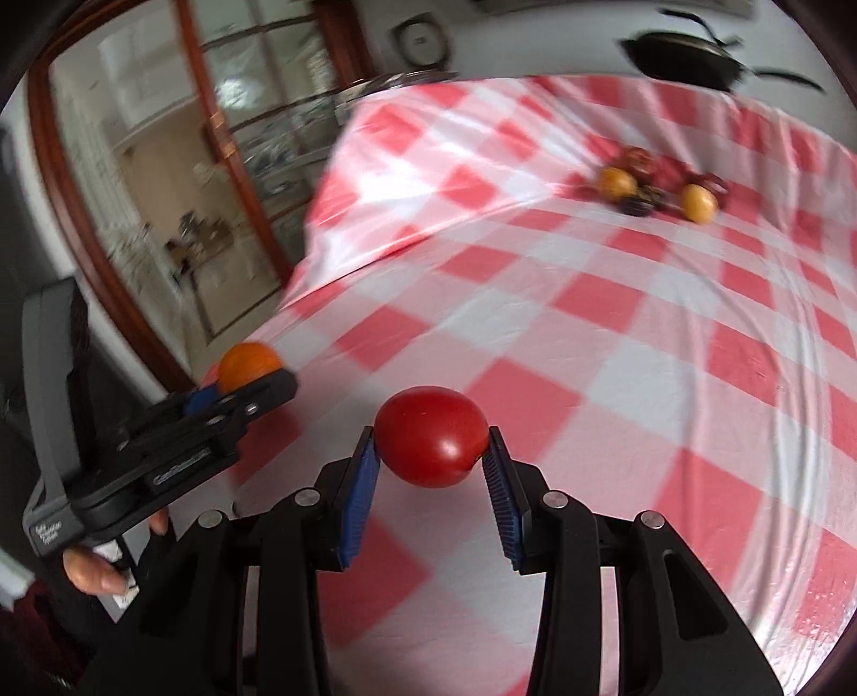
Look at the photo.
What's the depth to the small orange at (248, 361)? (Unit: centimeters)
16.8 cm

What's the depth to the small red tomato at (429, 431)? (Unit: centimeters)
10.0 cm

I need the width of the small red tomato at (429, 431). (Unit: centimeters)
3.7 cm

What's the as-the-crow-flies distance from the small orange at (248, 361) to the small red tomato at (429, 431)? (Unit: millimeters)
126 mm

